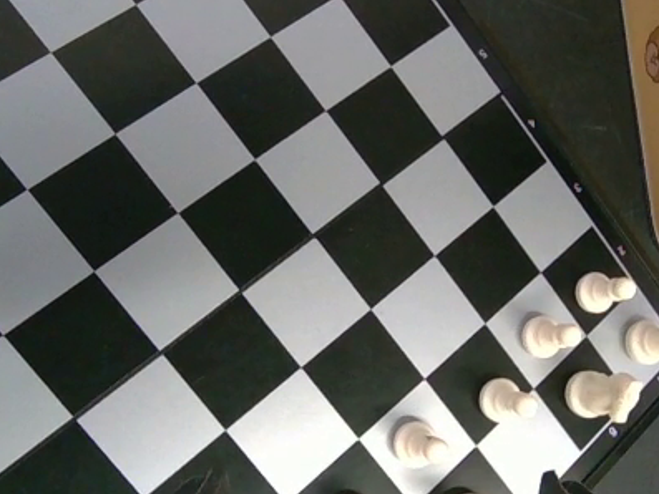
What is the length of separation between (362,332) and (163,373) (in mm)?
67

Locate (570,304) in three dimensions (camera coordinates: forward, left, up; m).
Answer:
(0.246, -0.094, -0.022)

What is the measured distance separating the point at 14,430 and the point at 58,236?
0.194ft

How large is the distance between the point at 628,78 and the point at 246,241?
0.19 m

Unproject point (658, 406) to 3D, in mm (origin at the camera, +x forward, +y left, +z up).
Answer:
(249, -133, -65)

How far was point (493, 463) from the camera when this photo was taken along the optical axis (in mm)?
228

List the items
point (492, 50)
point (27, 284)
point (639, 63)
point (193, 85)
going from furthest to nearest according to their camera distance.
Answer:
point (639, 63) > point (492, 50) > point (193, 85) > point (27, 284)

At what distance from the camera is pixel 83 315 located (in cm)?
20.5

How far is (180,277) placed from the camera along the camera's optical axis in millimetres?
213

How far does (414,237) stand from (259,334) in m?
0.07

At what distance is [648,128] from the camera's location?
28.0cm

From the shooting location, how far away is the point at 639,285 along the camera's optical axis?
255mm

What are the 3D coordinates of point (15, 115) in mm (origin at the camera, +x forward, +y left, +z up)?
(209, 96, 40)

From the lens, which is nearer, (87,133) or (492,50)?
(87,133)

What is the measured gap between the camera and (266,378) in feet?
0.70

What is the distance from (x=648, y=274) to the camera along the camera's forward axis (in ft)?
0.84

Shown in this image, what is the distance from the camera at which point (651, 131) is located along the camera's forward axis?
27.8 centimetres

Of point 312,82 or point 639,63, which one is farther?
point 639,63

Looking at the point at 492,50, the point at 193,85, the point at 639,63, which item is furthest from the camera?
the point at 639,63

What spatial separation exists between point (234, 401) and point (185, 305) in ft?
0.11

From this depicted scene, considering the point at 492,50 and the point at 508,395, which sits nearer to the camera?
the point at 508,395

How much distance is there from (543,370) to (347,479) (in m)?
0.09

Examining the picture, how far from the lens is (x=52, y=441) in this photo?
19.7cm
